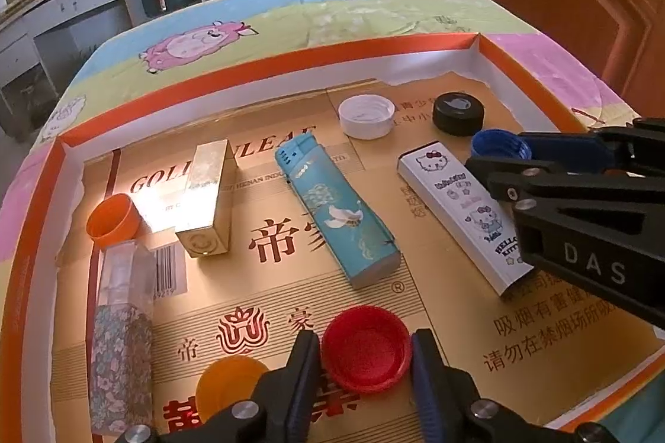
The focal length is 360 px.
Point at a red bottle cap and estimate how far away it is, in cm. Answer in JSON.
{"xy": [366, 344], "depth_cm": 12.3}
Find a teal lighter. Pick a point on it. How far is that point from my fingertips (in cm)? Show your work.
Where the fingertips would meet: pixel (367, 341), depth ≈ 13.1 cm
Teal lighter: pixel (363, 245), depth ≈ 13.8 cm
Ahead = object depth − fingertip depth = 13.8 − 13.1 = 0.7 cm
Right of the fingertips ≈ -0.2 cm
Down from the fingertips ≈ -3.5 cm
Straight-line distance = √(ahead² + right² + down²) = √(0.7² + (-0.2)² + (-3.5)²) = 3.6 cm
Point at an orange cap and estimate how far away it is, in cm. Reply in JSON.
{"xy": [112, 221], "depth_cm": 15.6}
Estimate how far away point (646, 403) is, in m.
0.110
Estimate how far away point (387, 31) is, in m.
0.285
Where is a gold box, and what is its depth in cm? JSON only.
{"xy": [201, 229], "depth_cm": 13.5}
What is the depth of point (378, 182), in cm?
17.1
